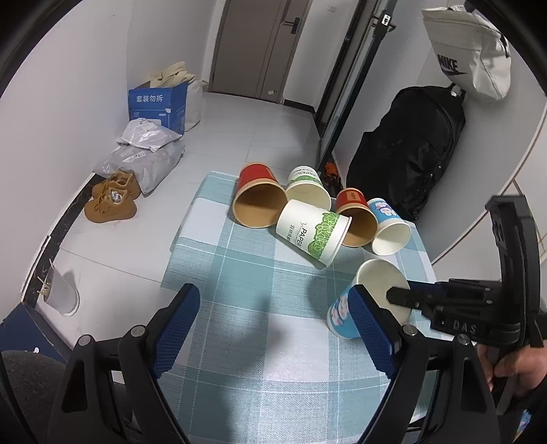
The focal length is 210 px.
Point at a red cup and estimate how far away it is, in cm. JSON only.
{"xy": [258, 200], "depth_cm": 31.3}
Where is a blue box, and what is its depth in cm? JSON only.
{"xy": [156, 106], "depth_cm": 82.7}
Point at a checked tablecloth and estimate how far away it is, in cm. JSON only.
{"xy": [266, 345], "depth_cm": 18.9}
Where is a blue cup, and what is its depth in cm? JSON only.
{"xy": [390, 226], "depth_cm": 29.5}
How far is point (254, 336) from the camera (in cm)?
19.2
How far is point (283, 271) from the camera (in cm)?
25.1
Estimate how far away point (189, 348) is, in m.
0.166
